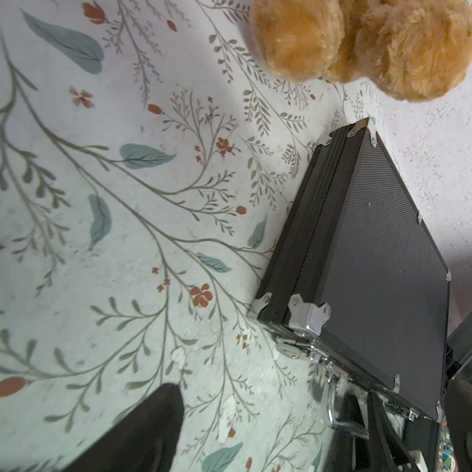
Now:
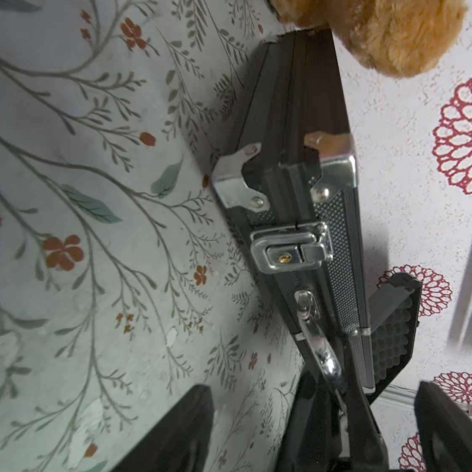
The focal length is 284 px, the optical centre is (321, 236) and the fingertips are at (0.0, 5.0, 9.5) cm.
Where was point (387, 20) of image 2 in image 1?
[403, 63]
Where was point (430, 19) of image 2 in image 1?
[440, 48]
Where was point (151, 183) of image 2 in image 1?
[247, 240]
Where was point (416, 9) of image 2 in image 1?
[425, 46]
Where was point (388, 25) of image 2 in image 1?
[404, 66]
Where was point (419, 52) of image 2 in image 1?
[438, 77]
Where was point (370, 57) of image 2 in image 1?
[398, 93]
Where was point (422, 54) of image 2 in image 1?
[442, 77]
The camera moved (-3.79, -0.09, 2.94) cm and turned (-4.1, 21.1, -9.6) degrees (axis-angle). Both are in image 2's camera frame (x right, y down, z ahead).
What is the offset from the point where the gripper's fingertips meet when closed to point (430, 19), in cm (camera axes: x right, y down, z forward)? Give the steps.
Same point in image 1: (440, 48)
Lens distortion: small
Corrected for the turn = (440, 48) rotated by (4.1, -21.1, 9.6) degrees = (361, 51)
Disparity in x = 361 − 430 = -69 px
Pixels from centre = 361 − 321 = 40 px
Depth = (focal length × move right − pixels from centre × move ahead) / disparity = (284 × (-3.79) − 40 × 2.94) / (-69) = (-1076.36 − 117.6) / (-69) = -1193.96 / (-69) = 17.3 cm
Right of the camera ≈ 6.7 cm
Down from the camera ≈ -12.4 cm
From the fingertips = (right, down, depth) − fingertips = (6.7, -12.4, 17.3) − (0.0, 5.0, 9.5) = (6.7, -17.4, 7.8) cm
If I closed now, would that point be between the fingertips? no
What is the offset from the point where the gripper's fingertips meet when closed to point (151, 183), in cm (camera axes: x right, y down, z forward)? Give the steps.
Same point in image 1: (247, 240)
Lens distortion: small
Corrected for the turn = (247, 240) rotated by (4.1, -21.1, 9.6) degrees = (119, 193)
Disparity in x = 119 − 151 = -32 px
Pixels from centre = 119 − 321 = -202 px
Depth = (focal length × move right − pixels from centre × move ahead) / disparity = (284 × (-3.79) − (-202) × 2.94) / (-32) = (-1076.36 − (-593.88)) / (-32) = -482.48 / (-32) = 15.1 cm
Right of the camera ≈ -8.9 cm
Down from the camera ≈ -2.6 cm
From the fingertips = (right, down, depth) − fingertips = (-8.9, -2.6, 15.1) − (0.0, 5.0, 9.5) = (-8.9, -7.6, 5.6) cm
If I closed now, would that point be between the fingertips? no
